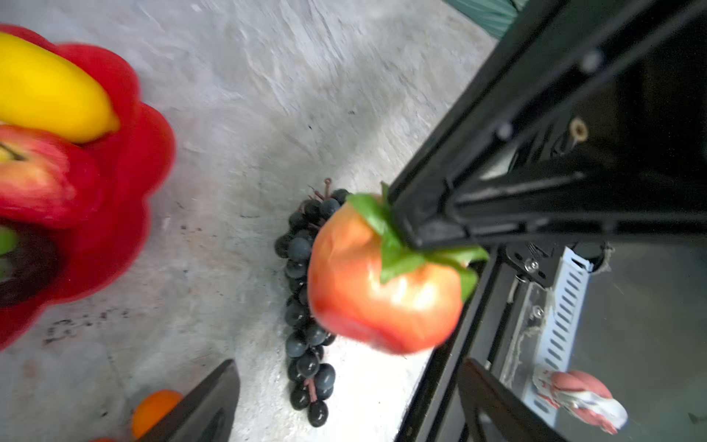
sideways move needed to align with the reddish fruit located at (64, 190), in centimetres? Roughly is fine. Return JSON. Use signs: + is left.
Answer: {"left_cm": 21}
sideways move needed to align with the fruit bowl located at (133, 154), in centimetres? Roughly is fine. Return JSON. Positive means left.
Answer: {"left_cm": 20}
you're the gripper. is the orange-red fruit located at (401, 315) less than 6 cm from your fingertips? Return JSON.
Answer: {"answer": true}
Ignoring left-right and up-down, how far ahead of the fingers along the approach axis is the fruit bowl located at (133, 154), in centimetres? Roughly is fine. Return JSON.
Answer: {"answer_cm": 18}
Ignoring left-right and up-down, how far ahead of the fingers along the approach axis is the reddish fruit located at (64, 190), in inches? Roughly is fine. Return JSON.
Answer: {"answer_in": 5}
